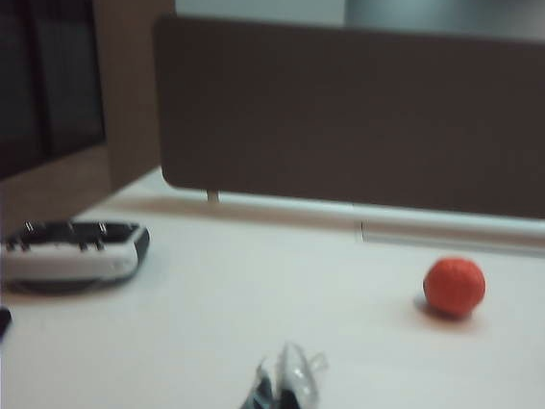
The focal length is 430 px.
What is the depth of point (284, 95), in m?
0.818
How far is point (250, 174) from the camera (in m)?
0.891
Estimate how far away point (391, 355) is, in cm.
48.0
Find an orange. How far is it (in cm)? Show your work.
Pixel: (454, 284)
Edges: (442, 311), (468, 260)
Apparent size = sqrt((468 - 442)**2 + (311 - 260)**2) = 57 px
Physical size ~ 7.2 cm
Depth = focal length * physical size / apparent size = 430 * 7.2 / 57 = 54.3 cm
